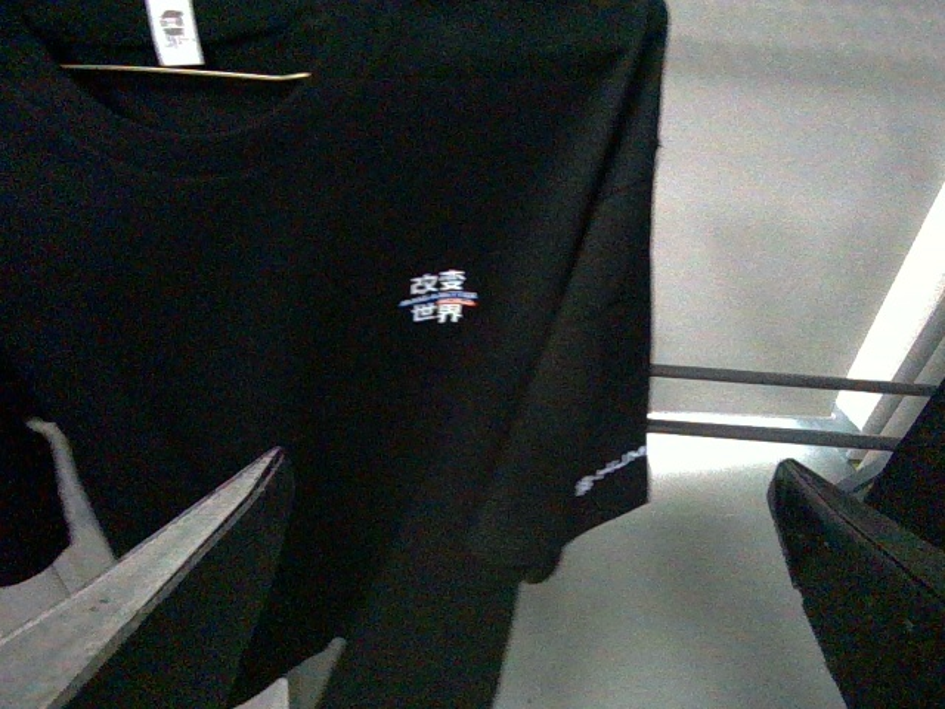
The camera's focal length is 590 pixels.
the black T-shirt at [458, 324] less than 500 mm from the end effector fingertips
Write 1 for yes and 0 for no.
1

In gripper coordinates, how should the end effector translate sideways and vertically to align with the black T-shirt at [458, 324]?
18 mm left / 95 mm down

